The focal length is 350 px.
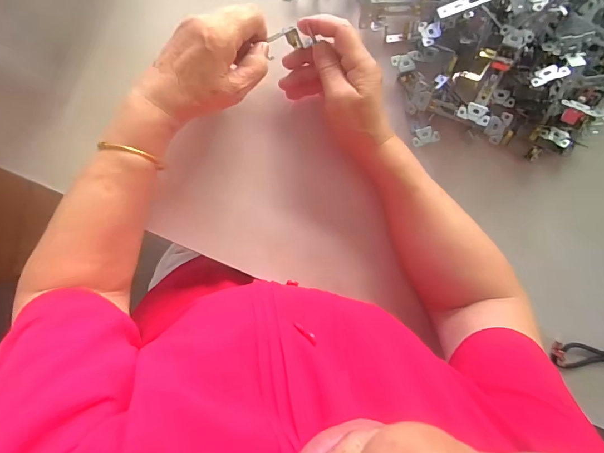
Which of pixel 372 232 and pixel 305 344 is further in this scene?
pixel 372 232

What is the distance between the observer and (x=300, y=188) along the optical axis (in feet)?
1.384

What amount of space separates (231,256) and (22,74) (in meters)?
0.276

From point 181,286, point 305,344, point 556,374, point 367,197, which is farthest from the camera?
point 181,286

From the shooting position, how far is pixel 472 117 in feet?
1.238

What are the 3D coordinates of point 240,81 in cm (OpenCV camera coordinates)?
(-5.9, -14.0, 33.8)

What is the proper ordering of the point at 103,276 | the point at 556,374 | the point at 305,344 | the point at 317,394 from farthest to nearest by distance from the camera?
the point at 103,276, the point at 556,374, the point at 305,344, the point at 317,394

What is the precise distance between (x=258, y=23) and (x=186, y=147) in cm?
15.7

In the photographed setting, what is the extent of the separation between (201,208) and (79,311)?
6.80 inches

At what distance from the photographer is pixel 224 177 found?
1.383 feet

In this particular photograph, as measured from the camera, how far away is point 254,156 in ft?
1.372

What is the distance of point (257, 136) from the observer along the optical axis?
16.24 inches

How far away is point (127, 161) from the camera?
32.6 cm

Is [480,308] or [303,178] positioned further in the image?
[303,178]

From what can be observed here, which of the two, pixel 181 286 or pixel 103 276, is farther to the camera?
pixel 181 286

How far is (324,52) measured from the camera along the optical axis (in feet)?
1.175

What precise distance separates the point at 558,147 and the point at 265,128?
13.92 inches

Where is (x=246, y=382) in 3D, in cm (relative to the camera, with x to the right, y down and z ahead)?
(-3.7, 10.4, 23.4)

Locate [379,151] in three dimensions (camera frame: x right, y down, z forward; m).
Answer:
(0.083, -0.080, 0.375)

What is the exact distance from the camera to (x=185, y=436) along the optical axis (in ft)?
0.650

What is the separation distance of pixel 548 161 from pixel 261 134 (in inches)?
14.26

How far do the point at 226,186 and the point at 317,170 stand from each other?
0.361 feet

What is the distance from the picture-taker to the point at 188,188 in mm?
418
